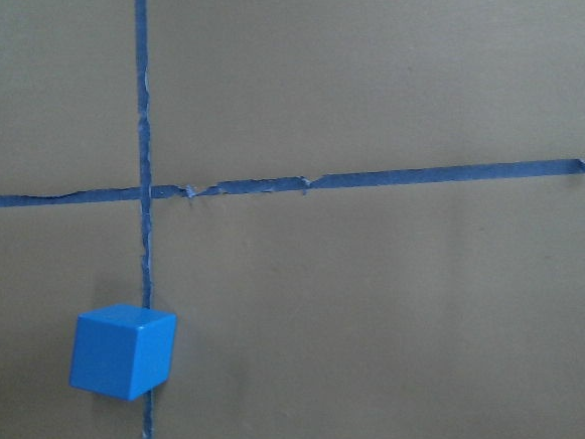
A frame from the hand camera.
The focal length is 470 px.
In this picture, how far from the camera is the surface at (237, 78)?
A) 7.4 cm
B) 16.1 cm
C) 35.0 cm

C

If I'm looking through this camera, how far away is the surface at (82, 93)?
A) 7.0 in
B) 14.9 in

B

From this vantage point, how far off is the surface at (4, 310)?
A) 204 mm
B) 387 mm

B

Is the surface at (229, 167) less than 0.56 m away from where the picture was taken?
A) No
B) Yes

B

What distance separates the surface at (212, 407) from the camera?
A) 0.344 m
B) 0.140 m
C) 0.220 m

A

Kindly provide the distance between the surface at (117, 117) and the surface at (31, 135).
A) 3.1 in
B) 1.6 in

A

